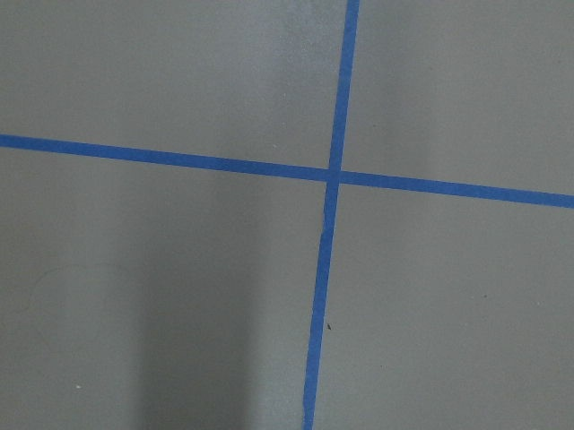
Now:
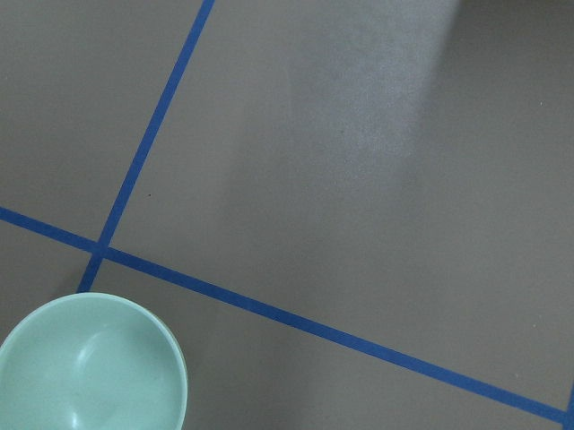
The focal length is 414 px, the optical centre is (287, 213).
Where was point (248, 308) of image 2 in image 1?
[2, 144]
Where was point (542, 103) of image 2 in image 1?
out of view
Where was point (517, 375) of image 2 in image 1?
[277, 146]
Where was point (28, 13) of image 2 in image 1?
out of view
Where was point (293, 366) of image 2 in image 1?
[58, 189]
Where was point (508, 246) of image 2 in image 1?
[247, 22]
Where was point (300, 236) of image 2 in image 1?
[37, 61]
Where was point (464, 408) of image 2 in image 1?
[230, 189]
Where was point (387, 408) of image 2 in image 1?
[156, 206]
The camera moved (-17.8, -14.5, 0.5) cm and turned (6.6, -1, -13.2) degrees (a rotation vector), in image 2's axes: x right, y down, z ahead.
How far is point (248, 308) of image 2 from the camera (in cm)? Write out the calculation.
Match in image 1: (2, 144)
Lens distortion: small
Corrected for the turn = (2, 144) rotated by (-6.6, 1, 13.2) degrees = (35, 132)
Shift in x = 35 - 248 = -213 px
Pixels from centre = 35 - 287 = -252 px
Depth = (focal length * move right - pixels from centre * move ahead) / shift = (414 * (-17.8) - (-252) * 0.5) / (-213) = (-7369.2 - (-126)) / (-213) = -7243.2 / (-213) = 34.0 cm
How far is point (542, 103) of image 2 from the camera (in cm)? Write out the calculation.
Match in image 1: out of view, so can't triangulate
Estimated depth ~ 36.1 cm
